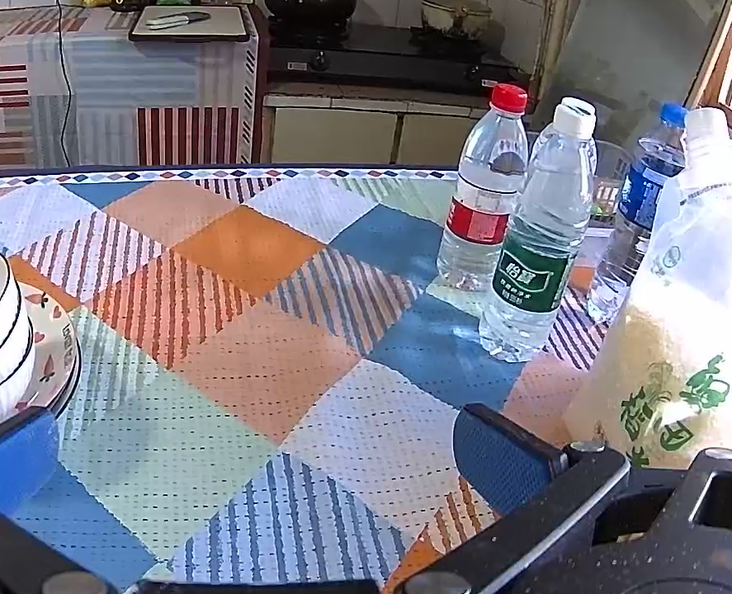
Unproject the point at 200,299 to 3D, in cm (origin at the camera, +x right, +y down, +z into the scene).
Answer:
(-15.6, 0.3, 57.0)

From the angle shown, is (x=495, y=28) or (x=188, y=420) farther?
(x=495, y=28)

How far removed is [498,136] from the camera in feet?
1.82

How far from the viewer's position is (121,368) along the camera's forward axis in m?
0.48

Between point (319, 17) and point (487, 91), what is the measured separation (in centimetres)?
50.7

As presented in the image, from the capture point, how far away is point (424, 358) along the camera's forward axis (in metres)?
0.55

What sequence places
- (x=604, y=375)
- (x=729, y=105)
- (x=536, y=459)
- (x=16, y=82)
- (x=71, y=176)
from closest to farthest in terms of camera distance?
(x=536, y=459), (x=604, y=375), (x=71, y=176), (x=729, y=105), (x=16, y=82)

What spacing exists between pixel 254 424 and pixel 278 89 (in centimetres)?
119.7

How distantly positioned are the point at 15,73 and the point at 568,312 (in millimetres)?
1333

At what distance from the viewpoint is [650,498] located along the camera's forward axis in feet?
0.28

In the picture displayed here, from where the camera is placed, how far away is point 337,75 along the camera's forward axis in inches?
60.15

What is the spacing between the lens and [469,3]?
1.65 meters

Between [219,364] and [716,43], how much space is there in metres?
0.96

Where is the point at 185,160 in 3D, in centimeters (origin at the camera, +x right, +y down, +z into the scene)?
(-45.8, -35.2, 150.7)

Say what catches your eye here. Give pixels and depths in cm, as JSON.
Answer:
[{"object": "green label", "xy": [533, 276], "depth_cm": 50.2}, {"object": "patchwork tablecloth", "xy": [229, 279], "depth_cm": 60.2}]

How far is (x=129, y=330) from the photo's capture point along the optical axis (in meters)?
0.52

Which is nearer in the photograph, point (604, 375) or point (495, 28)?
point (604, 375)

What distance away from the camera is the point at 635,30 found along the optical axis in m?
1.04
